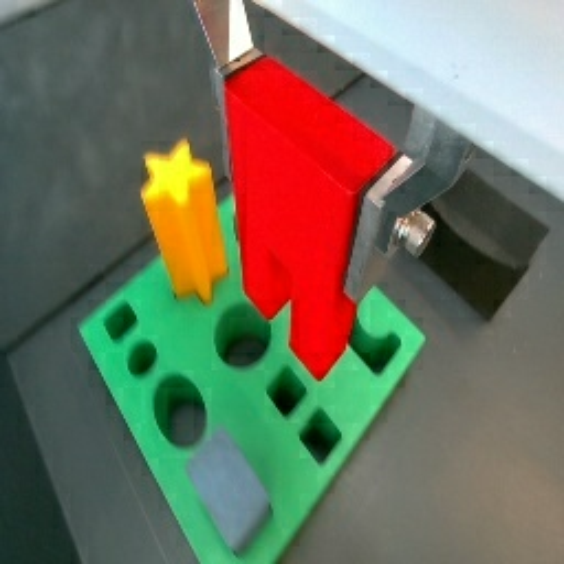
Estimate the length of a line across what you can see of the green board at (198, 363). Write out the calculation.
Actual span ≈ 24.2 cm
Opposite edges: (109, 302), (343, 463)
Span in pixels = √((343 - 109)² + (463 - 302)²) = 284 px
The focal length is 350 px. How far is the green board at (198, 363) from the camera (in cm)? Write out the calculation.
Depth = focal length × actual span / span in pixels = 350 × 24.2 / 284 = 29.8 cm
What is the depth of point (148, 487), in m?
0.308
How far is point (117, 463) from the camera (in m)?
0.317
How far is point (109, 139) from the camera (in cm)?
39.7
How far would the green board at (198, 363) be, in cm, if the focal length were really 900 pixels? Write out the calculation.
Depth = focal length × actual span / span in pixels = 900 × 24.2 / 284 = 76.7 cm
